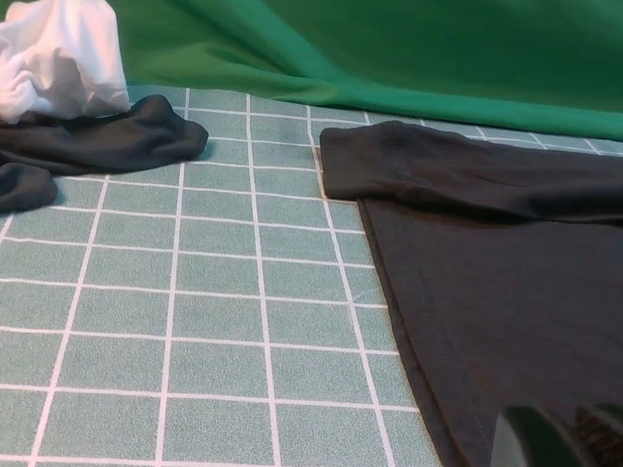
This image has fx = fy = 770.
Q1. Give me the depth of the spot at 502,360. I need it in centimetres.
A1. It's about 38.5cm away.

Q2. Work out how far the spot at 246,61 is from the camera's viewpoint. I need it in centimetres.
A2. It's roughly 63.1cm from the lens.

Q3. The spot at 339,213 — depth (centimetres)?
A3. Roughly 49.7cm from the viewpoint.

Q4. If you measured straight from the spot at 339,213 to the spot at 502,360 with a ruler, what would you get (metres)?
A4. approx 0.156m

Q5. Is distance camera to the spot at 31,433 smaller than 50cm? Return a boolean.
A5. True

